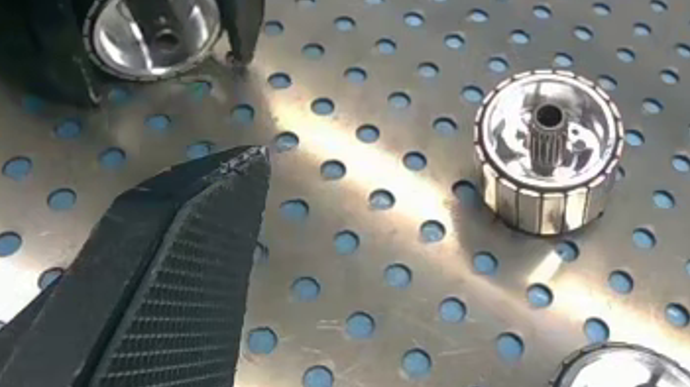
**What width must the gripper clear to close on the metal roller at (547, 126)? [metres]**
0.037 metres

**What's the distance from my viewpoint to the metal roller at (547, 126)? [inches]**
7.8 inches

